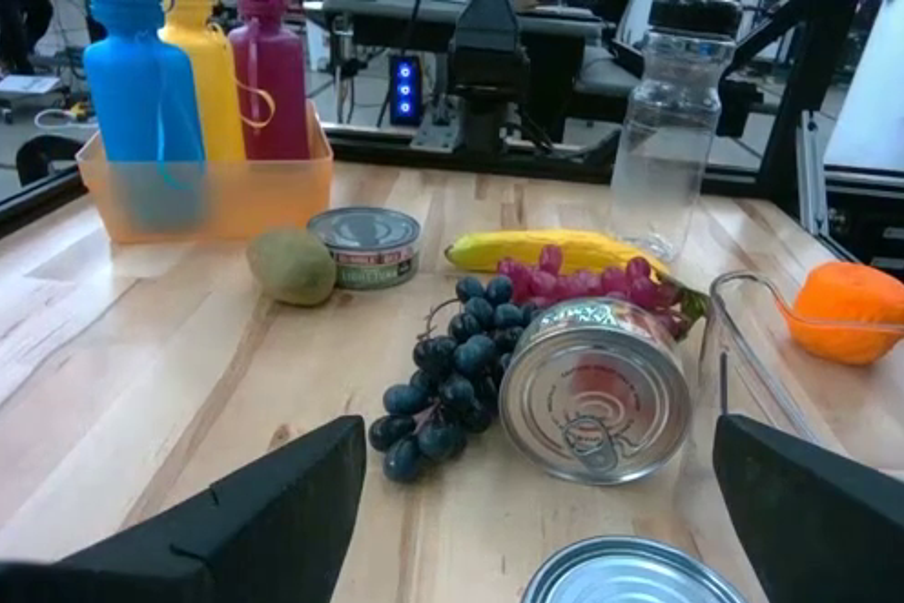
(1) Would a gripper nudging the banana straight to the image's vertical midline push it right or left?
Solution: Left
(2) To spot the banana near the beginning of an edge-to-edge sweep of the photo, should the sweep begin at the right or left edge?
Solution: Right
